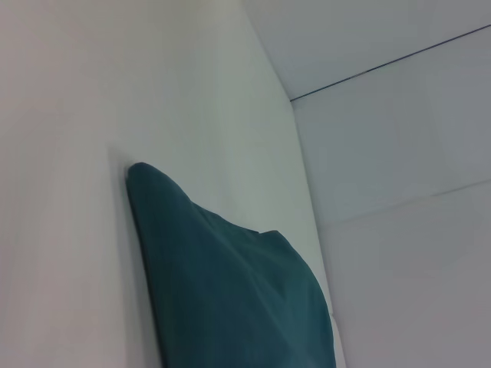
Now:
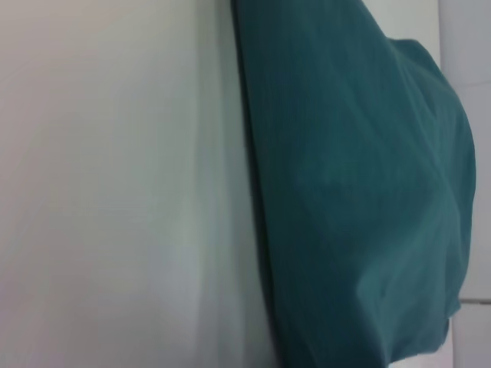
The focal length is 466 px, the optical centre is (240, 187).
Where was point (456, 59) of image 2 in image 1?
[323, 205]
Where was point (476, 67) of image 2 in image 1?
[339, 211]
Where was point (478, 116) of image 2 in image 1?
[347, 250]
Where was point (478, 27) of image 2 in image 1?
[335, 179]
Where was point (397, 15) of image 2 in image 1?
[265, 197]
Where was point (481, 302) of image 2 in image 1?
out of view
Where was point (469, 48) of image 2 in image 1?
[331, 196]
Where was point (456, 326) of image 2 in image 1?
out of view
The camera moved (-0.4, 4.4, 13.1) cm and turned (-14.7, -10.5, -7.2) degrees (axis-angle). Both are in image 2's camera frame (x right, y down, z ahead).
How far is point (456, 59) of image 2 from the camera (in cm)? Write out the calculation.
In image 1: (323, 205)
Lens distortion: small
With the camera's turn undone = (323, 205) rotated by (14.7, 10.5, 7.2) degrees = (423, 98)
Parallax in y = 98 − 59 = 39 px
Pixels from centre = 98 − 187 = -89 px
Depth = (focal length × move down − pixels from centre × move ahead) ÷ parallax = (466 × 4.4 − (-89) × 13.1) ÷ 39 = (2050.4 − (-1165.9)) ÷ 39 = 3216.3 ÷ 39 = 82.5 cm
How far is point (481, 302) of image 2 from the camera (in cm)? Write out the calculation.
In image 1: out of view, so can't triangulate
Estimated depth ≈ 69.0 cm
